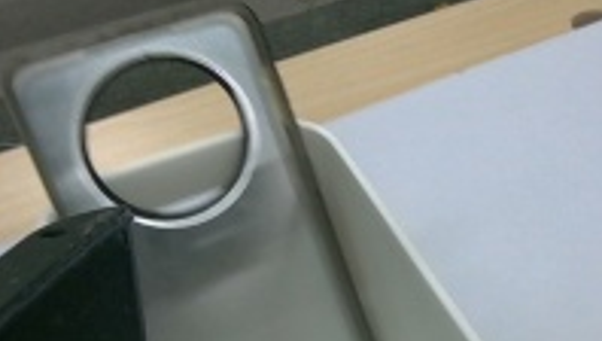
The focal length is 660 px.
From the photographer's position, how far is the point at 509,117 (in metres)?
0.380

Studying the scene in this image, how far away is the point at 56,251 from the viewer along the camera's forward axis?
0.082 metres

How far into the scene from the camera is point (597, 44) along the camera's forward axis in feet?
1.411

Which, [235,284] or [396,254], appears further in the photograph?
[235,284]

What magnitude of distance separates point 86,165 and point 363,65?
0.284 m

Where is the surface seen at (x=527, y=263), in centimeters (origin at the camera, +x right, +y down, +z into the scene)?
(10.7, 4.4, 30.0)

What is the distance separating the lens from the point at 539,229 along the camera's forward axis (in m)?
0.315

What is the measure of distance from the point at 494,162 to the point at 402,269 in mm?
179

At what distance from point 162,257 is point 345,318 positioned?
6.5 centimetres

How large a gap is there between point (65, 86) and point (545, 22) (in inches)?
15.42

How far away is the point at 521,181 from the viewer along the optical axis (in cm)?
34.1

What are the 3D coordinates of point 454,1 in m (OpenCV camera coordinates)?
(0.420, -0.460, 1.765)

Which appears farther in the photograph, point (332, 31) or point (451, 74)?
point (332, 31)

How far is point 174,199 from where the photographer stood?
0.228m

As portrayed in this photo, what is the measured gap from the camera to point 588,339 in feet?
0.878

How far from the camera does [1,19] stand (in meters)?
1.878

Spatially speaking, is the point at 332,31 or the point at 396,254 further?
the point at 332,31
